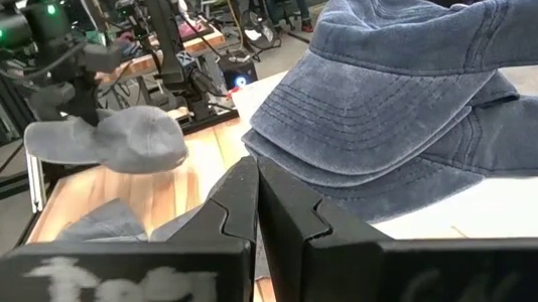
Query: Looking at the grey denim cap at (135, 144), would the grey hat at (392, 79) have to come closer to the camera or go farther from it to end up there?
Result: Farther
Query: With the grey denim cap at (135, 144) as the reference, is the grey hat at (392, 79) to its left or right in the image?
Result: Right
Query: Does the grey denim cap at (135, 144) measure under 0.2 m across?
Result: Yes
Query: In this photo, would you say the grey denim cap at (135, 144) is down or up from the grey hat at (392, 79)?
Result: Down
